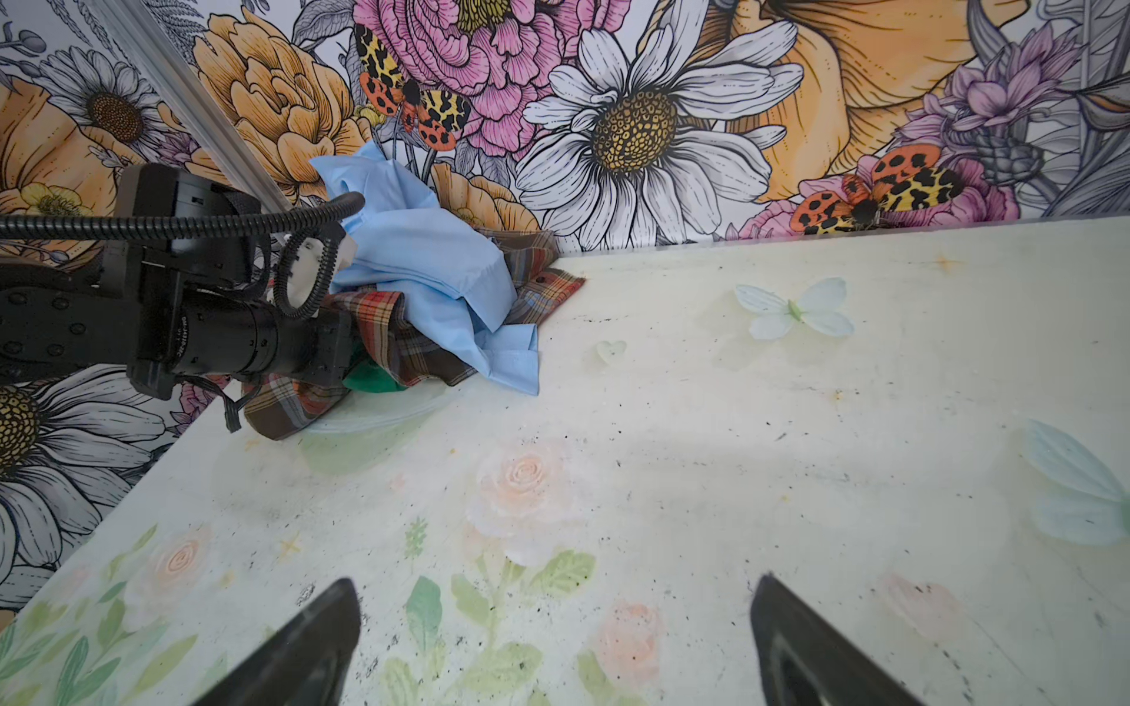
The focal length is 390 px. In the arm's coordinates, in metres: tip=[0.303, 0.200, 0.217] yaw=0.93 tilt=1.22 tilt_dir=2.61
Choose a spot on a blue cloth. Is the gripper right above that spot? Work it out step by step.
Blue cloth: at (425, 256)
Where the gripper would land: (643, 695)
Error right in the picture ≈ -0.181 m
Error up in the picture ≈ 0.378 m
Picture right, in the arm's axes = (cos(yaw), sin(yaw)) = (cos(0.93), sin(0.93)) = (0.598, 0.802)
Picture up, in the arm's axes = (-sin(yaw), cos(yaw)) = (-0.802, 0.598)
Move = error right · picture right + error up · picture up = -0.181 · (0.598, 0.802) + 0.378 · (-0.802, 0.598) = (-0.411, 0.081) m
Target = tip + move = (0.303, 0.200) + (-0.411, 0.081) = (-0.108, 0.281) m
Length of the move = √((-0.411)² + 0.081²) = 0.419 m
Lined up (within 0.02 m)? 0.419 ≥ 0.02, so no
